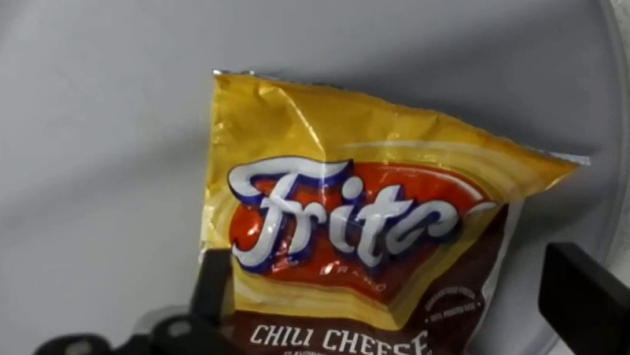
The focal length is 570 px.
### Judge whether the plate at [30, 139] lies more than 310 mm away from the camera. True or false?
false

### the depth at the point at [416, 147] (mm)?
189 mm

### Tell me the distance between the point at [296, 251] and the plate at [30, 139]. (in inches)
4.0 in

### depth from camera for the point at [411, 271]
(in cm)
19.8 cm

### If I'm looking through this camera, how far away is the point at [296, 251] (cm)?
20.4 cm

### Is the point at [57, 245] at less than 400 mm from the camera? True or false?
true

